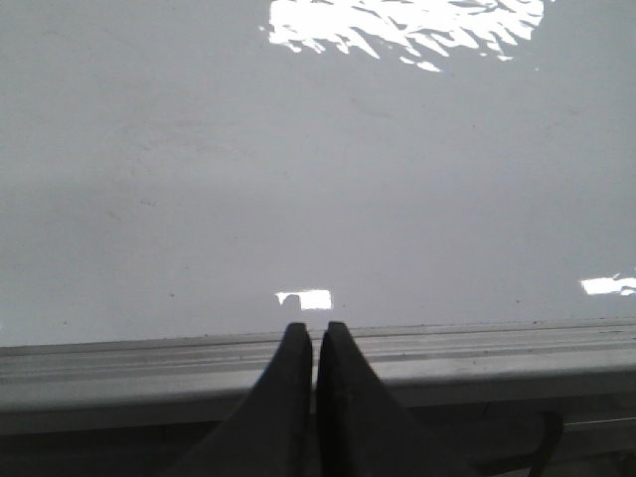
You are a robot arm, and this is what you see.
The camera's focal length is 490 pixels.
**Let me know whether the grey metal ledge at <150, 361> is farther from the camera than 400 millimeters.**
no

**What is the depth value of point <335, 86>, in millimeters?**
208 millimeters

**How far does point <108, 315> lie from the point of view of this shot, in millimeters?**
172 millimeters

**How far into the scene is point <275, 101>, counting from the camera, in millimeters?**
203 millimeters

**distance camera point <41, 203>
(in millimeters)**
180 millimeters

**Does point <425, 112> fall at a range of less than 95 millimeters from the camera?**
no

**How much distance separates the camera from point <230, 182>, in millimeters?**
196 millimeters

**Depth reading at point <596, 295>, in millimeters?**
207 millimeters

